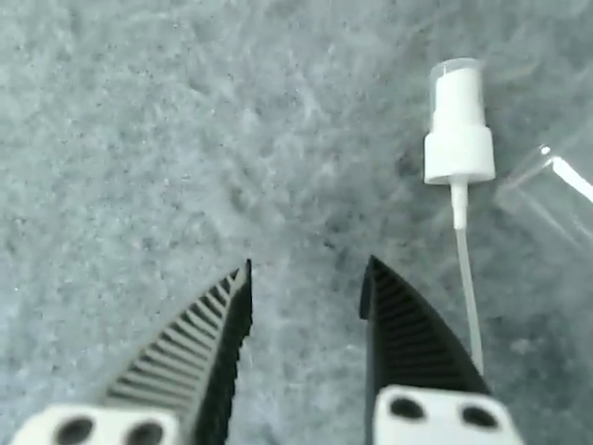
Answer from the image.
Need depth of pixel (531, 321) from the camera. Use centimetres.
approx. 14.1 centimetres

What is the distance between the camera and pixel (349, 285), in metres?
approx. 0.153 metres

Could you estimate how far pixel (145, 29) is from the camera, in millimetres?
approx. 174 millimetres

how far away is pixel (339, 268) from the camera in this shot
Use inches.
approx. 6.1 inches

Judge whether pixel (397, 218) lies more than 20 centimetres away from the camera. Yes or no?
no

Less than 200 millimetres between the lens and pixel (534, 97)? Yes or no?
yes

